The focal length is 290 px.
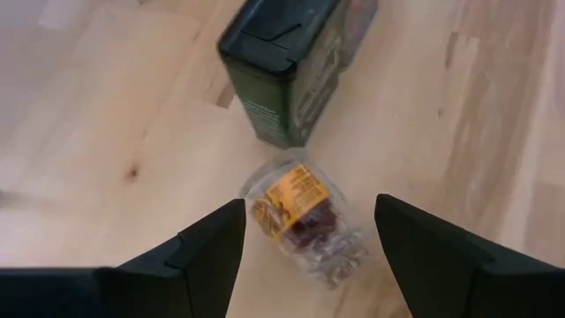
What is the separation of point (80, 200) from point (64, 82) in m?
0.09

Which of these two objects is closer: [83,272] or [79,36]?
[83,272]

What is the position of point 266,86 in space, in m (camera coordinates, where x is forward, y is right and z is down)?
(0.106, -0.007, -0.028)

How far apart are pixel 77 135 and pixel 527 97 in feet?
0.94

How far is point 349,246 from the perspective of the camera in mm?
123

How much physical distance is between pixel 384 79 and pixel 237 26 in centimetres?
11.6

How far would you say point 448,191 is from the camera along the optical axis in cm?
16.1

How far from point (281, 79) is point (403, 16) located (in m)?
0.15

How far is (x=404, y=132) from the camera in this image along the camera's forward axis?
0.17m

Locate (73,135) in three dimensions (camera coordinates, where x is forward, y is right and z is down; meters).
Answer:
(0.186, -0.139, -0.017)

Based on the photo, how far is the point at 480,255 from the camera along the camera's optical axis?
6.2cm

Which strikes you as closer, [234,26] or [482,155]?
[234,26]

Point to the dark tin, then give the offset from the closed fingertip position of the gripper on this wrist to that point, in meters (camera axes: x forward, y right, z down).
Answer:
(291,66), offset (-0.012, -0.008, -0.052)

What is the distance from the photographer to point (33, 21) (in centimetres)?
21.7

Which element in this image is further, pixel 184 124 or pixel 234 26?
pixel 184 124

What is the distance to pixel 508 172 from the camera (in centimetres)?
16.2

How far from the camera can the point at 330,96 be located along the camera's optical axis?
0.598 feet

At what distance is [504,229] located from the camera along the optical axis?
0.15 m
